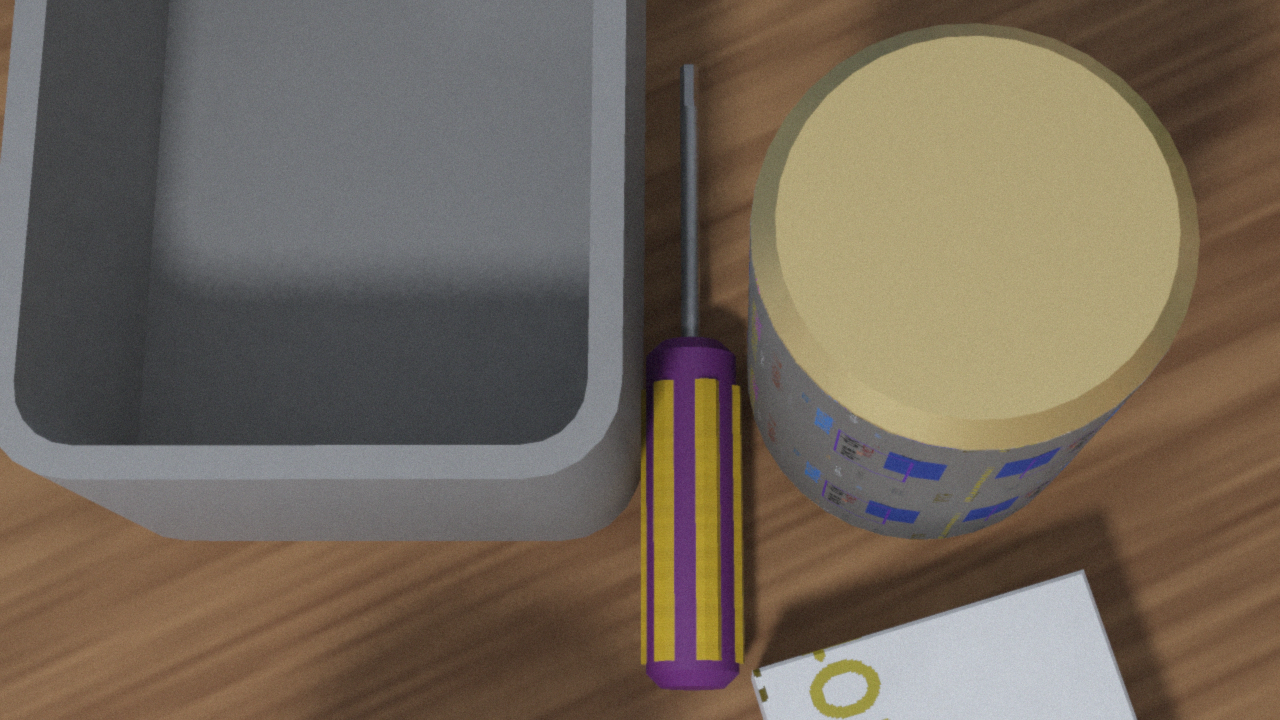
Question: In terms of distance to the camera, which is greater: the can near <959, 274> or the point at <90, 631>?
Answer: the point at <90, 631>

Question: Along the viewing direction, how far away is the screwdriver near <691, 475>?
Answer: about 40 cm

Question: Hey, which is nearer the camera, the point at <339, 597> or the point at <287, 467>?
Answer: the point at <287, 467>

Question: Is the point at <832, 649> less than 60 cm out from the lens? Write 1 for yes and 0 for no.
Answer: 1

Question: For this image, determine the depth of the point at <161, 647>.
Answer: about 41 cm

